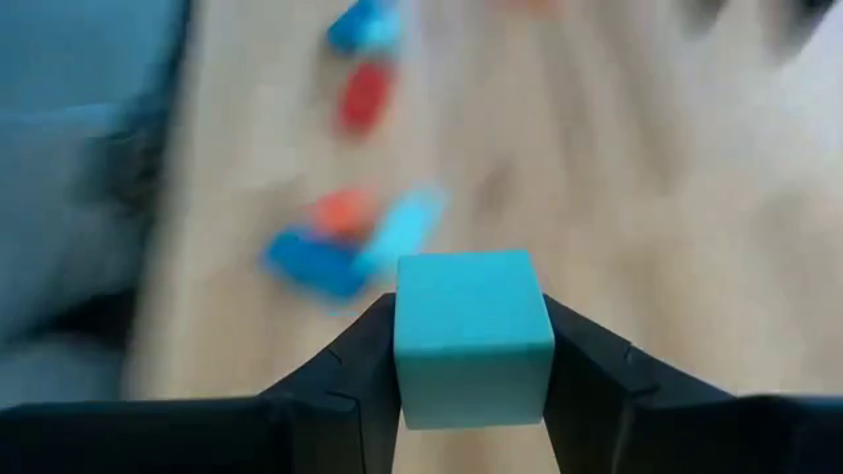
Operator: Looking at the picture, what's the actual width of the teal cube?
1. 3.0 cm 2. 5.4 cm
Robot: 1
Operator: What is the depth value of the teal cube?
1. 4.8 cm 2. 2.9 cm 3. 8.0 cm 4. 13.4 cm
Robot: 3
